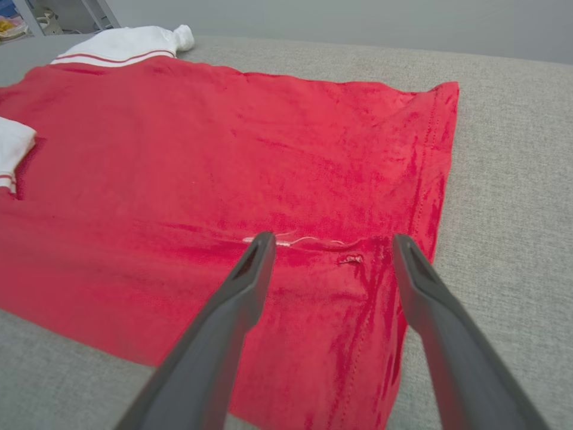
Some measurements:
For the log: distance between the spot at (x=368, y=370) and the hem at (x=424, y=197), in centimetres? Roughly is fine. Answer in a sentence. From the spot at (x=368, y=370) to the hem at (x=424, y=197) it is 10 centimetres.
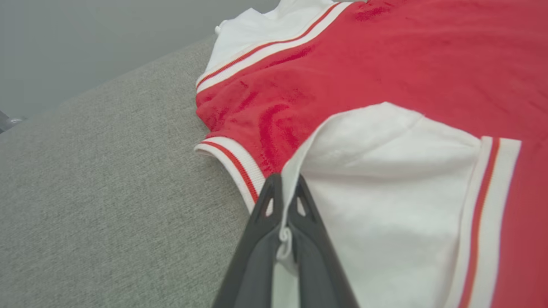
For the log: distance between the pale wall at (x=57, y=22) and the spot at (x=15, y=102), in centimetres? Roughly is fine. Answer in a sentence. From the pale wall at (x=57, y=22) to the spot at (x=15, y=102) it is 18 centimetres.
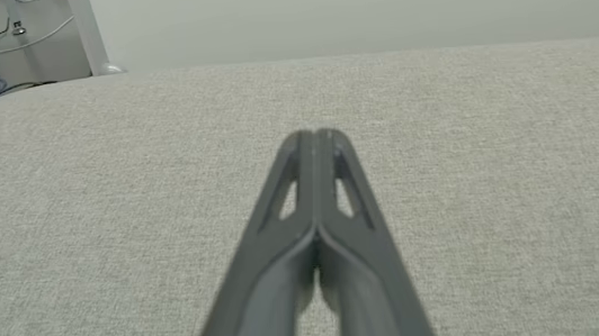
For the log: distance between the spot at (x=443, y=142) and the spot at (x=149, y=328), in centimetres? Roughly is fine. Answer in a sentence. From the spot at (x=443, y=142) to the spot at (x=149, y=328) it is 19 centimetres.
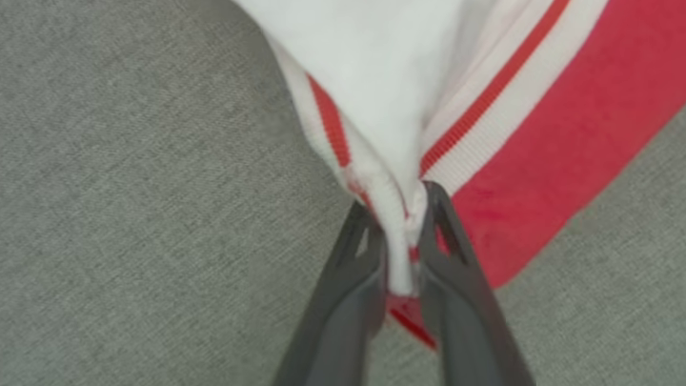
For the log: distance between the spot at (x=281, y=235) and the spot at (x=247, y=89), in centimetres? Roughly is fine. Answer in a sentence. From the spot at (x=281, y=235) to the spot at (x=247, y=89) it is 5 centimetres.
